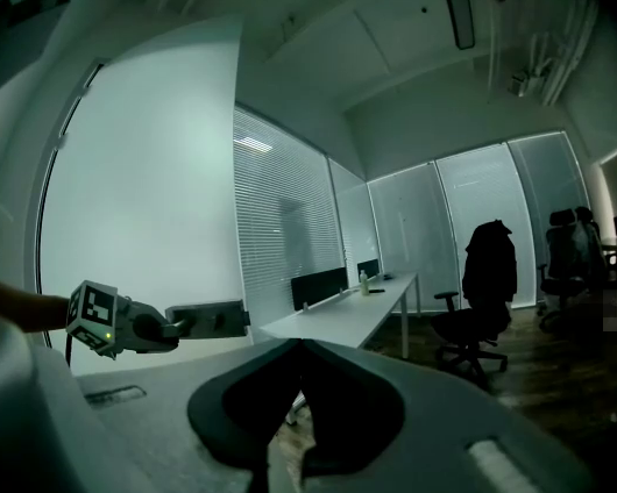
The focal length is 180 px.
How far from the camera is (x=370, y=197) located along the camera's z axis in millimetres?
2787

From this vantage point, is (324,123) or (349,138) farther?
(349,138)

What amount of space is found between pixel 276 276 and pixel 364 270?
52.56 inches

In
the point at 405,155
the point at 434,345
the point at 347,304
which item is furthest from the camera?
the point at 405,155

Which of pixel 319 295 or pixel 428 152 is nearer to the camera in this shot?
pixel 319 295

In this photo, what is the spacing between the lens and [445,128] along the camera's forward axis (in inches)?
74.12

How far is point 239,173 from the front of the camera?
1.022 metres

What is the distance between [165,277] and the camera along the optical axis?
65.0 cm

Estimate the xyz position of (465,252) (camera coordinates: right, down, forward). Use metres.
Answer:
(2.130, 0.078, 1.949)

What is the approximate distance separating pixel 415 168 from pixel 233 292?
286.7cm

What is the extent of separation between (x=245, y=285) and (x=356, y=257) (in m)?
1.428

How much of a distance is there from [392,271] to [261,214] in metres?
2.276

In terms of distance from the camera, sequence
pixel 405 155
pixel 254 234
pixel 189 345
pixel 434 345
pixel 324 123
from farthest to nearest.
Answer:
pixel 405 155, pixel 324 123, pixel 434 345, pixel 254 234, pixel 189 345

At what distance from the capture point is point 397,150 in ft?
7.722

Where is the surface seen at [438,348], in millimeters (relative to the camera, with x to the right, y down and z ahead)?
(1324, 1024, 1405)

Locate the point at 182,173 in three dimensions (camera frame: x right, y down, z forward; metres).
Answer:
(-0.647, -0.379, 0.751)

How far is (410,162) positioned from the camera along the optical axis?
226.8cm

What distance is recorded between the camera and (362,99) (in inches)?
95.95

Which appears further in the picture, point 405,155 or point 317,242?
point 405,155

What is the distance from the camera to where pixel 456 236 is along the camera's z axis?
6.630ft

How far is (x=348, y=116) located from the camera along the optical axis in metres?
2.740

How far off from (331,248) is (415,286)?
5.353ft

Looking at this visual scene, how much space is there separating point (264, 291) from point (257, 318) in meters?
0.167
